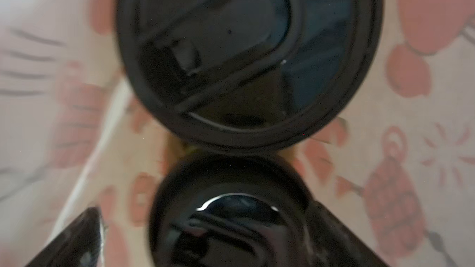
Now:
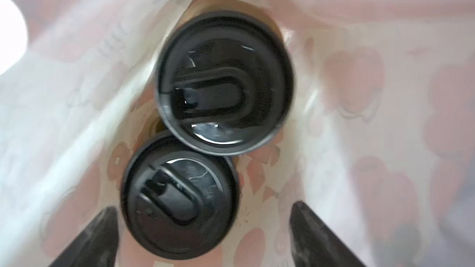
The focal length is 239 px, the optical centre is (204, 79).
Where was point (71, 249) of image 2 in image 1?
on the gripper
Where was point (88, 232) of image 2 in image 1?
on the gripper
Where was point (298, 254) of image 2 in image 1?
on the gripper
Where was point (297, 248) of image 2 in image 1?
on the gripper
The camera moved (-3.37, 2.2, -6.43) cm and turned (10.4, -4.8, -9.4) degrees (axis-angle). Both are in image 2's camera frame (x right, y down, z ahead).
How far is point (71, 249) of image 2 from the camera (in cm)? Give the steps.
Same point in image 1: it moves with the camera, so can't triangulate
Depth ≈ 7.0 cm
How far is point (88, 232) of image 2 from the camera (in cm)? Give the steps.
Same point in image 1: it moves with the camera, so can't triangulate
Depth ≈ 7.7 cm
